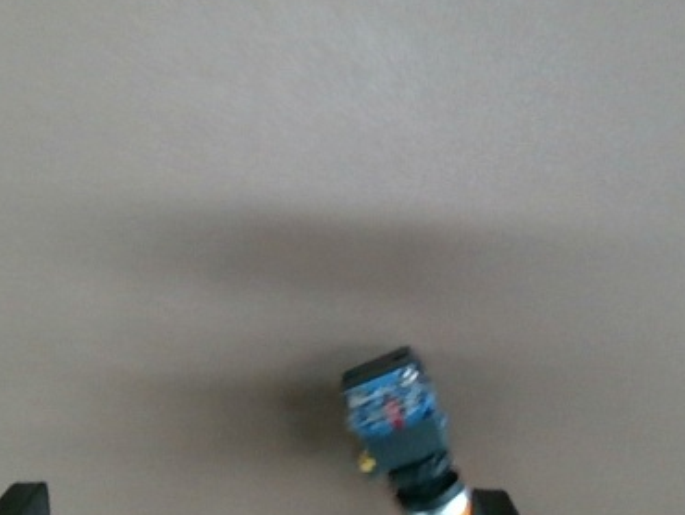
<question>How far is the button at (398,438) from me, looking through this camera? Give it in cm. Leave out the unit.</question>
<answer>29.2</answer>
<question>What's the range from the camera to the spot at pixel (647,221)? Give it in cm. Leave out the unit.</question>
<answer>30.9</answer>
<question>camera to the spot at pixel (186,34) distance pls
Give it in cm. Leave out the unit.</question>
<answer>29.7</answer>
